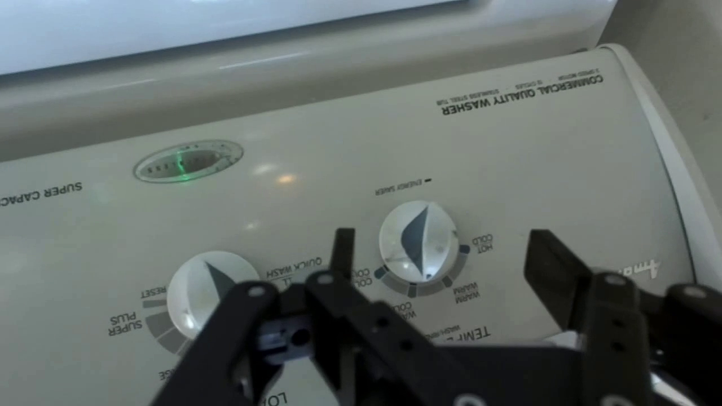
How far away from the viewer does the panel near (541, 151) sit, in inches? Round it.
Depth: 9 inches.
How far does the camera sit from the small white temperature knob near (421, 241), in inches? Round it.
I'd say 7 inches.
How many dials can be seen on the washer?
Two dials can be seen on the washer.
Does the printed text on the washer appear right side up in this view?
No, it's upside down.
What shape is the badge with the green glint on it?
The badge is an elongated oval.
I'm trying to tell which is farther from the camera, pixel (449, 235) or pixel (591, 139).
Pixel (591, 139).
